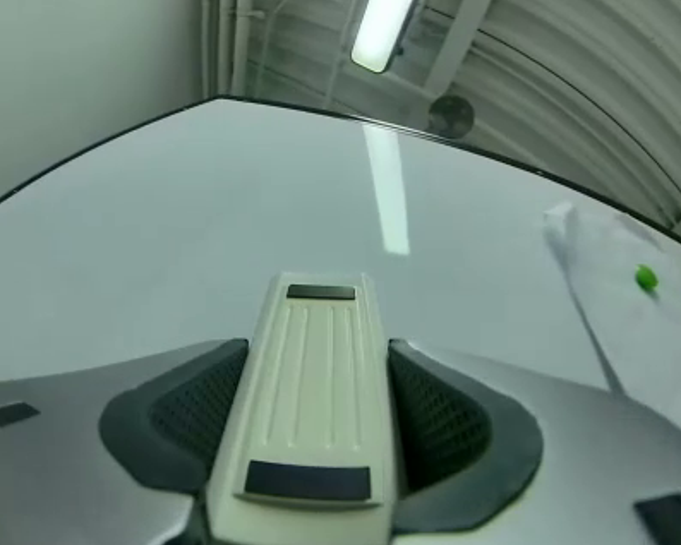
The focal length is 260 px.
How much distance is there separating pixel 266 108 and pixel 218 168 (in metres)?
0.230

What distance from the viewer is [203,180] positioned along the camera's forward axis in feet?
0.763

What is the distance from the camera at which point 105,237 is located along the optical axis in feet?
0.570

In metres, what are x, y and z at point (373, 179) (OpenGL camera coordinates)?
(0.034, 0.092, -0.247)

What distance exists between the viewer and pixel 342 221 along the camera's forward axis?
8.01 inches

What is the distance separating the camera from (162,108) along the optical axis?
1451mm

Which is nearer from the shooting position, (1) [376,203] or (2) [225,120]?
(1) [376,203]

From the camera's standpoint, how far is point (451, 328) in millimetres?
149

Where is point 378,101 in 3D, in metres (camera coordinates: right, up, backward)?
(0.252, 1.028, -1.361)

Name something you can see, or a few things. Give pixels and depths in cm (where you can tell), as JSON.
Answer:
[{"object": "whiteboard", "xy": [196, 220], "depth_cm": 19.5}, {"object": "green magnet", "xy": [645, 280]}, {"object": "eraser", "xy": [307, 408], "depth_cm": 8.1}]

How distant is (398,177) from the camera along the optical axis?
0.252 m

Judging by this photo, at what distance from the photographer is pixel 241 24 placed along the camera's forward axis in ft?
3.373

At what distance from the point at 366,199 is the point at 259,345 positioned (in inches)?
6.56

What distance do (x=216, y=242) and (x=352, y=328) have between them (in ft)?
0.428

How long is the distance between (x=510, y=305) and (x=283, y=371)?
14.8cm

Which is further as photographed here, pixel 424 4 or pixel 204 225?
pixel 424 4

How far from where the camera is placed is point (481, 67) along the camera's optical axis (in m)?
0.992

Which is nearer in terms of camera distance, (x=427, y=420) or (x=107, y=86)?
(x=427, y=420)
